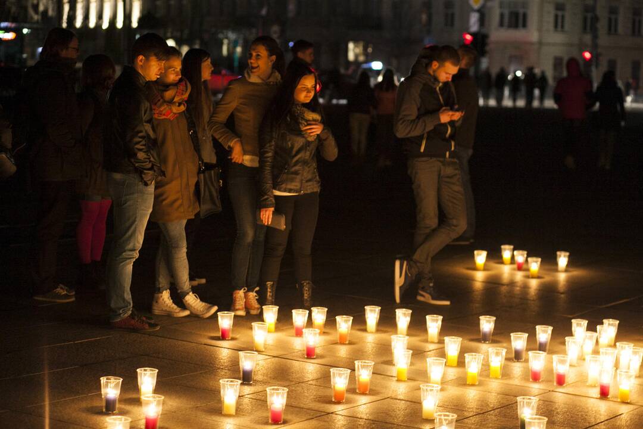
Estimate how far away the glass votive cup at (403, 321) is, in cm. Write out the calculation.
Opposite edges: (404, 308), (400, 334)
Actual size ~ 17.9 cm
Apparent size = sqrt((404 - 400)**2 + (334 - 308)**2) = 26 px
Focal length ~ 1180 px
Depth = focal length * actual size / apparent size = 1180 * 17.9 / 26 = 812.4 cm
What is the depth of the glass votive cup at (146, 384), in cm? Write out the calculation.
Opposite edges: (142, 367), (142, 397)
Actual size ~ 15.7 cm
Apparent size = 397 - 367 = 30 px
Depth = focal length * actual size / apparent size = 1180 * 15.7 / 30 = 617.5 cm
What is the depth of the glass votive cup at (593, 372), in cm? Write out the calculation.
Opposite edges: (592, 354), (592, 386)
Actual size ~ 18.1 cm
Apparent size = 386 - 354 = 32 px
Depth = focal length * actual size / apparent size = 1180 * 18.1 / 32 = 667.4 cm
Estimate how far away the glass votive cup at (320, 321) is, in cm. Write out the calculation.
Opposite edges: (323, 306), (320, 333)
Actual size ~ 18.1 cm
Apparent size = sqrt((323 - 320)**2 + (333 - 306)**2) = 27 px
Depth = focal length * actual size / apparent size = 1180 * 18.1 / 27 = 791.0 cm
